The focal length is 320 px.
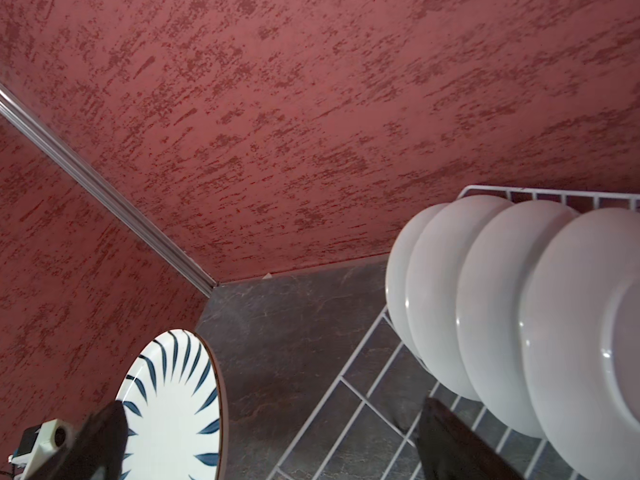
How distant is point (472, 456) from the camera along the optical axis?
0.07 m

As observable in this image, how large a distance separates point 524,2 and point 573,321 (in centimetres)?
27.4

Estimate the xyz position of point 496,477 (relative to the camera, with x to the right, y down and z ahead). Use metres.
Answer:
(0.034, 0.043, 0.070)

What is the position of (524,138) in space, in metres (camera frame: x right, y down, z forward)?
(0.239, -0.115, 0.431)

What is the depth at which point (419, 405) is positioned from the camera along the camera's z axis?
0.43m

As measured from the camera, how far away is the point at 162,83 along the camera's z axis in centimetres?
46.6

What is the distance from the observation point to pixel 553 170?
1.494ft

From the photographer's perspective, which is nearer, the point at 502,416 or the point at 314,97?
the point at 502,416

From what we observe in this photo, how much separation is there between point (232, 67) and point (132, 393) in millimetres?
410

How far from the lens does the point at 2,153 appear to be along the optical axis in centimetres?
55.4

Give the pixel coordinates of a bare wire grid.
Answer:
(335,429)

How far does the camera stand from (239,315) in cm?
73.7

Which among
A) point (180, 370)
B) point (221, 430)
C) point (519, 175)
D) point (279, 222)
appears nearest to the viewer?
point (221, 430)

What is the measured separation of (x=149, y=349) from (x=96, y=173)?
525 mm

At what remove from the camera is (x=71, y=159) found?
64.0 centimetres

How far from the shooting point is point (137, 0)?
385 mm

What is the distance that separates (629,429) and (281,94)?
1.462 feet

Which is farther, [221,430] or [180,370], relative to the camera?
[180,370]
